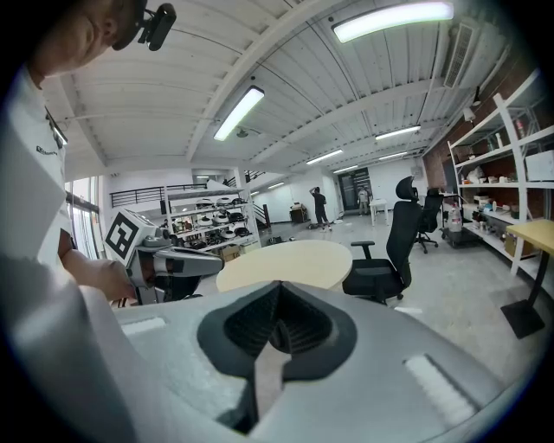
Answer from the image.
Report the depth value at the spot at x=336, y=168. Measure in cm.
516.1 cm
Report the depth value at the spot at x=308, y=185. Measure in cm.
513.2 cm
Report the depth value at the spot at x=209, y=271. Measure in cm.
18.8 cm
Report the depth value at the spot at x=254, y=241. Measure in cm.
321.2 cm
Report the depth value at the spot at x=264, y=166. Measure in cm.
416.2 cm
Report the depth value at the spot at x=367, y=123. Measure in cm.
242.1 cm
